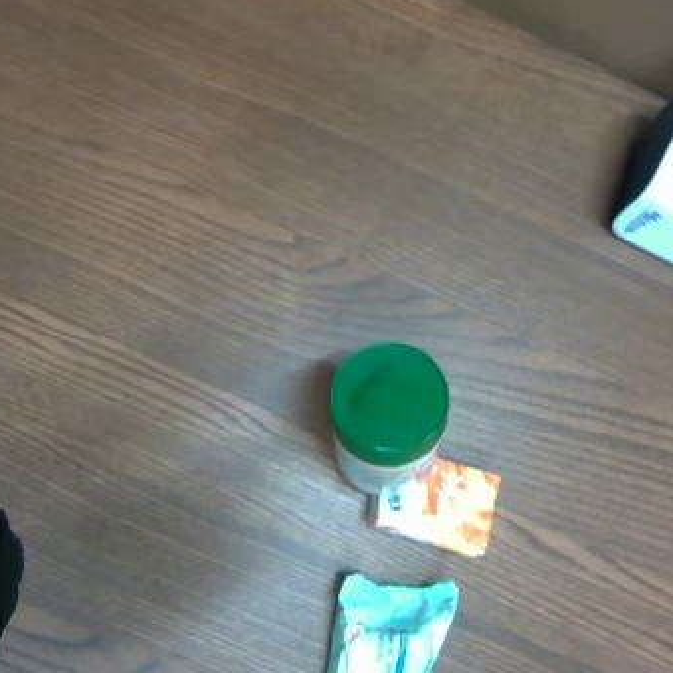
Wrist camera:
(1) Distance of the green-lidded jar at (390,386) from the lens?
Solution: Around 0.355 m.
(2) What gripper opening do I need for the orange packet at (434,507)?
Solution: Best guess: 0.070 m.
(3) how wide the green-lidded jar at (390,386) is?
Solution: My estimate is 0.061 m.
(4) How much distance separates the camera from the teal wrapper at (394,620)?
Solution: It's about 0.387 m away.
(5) what is distance of the orange packet at (434,507) to the camera
Solution: Roughly 0.405 m from the viewpoint.
